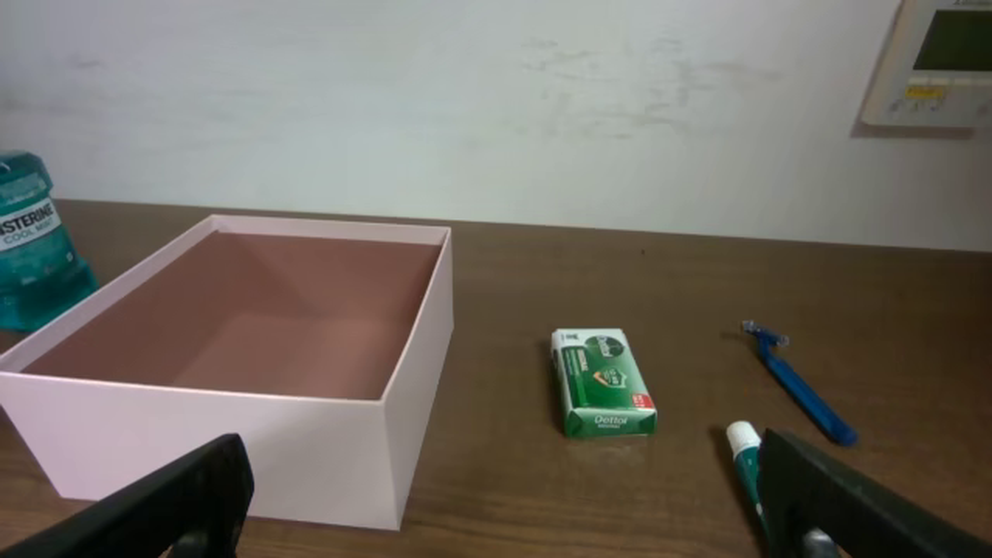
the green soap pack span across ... 5 centimetres
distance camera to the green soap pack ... 32 centimetres
